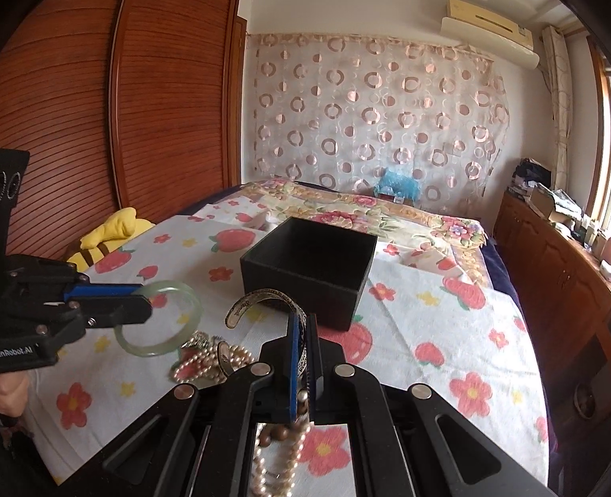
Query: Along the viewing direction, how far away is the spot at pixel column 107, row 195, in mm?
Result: Approximately 703 millimetres.
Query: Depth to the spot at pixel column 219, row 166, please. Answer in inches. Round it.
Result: 51 inches.
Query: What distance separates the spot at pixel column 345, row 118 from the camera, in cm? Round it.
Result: Its depth is about 185 centimetres.
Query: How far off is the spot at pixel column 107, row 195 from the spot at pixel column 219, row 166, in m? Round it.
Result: Around 0.71 metres.
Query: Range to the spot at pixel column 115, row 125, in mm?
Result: Estimated at 602 millimetres.
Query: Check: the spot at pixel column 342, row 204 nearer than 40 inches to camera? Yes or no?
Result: No.
